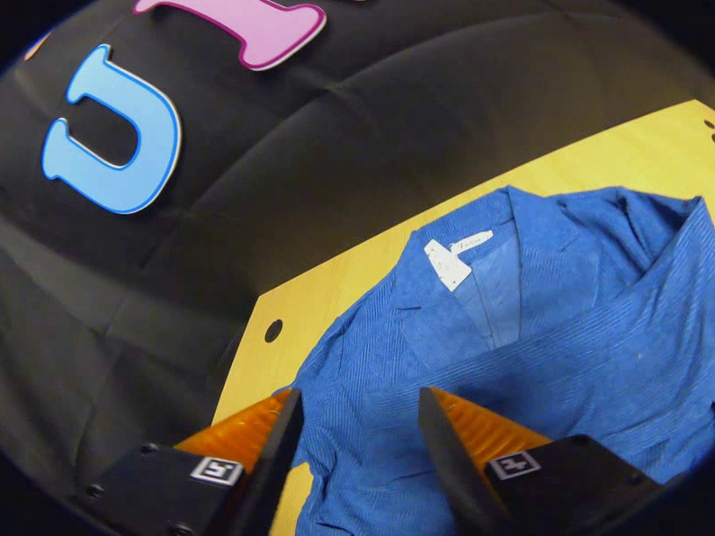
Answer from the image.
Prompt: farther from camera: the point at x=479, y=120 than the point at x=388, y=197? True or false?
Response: false

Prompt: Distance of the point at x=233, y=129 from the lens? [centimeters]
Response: 29.9 cm

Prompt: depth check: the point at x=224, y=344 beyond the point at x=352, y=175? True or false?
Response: true

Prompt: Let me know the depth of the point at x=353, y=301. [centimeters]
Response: 38.0 cm

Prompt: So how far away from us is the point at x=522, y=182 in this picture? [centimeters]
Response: 32.4 cm

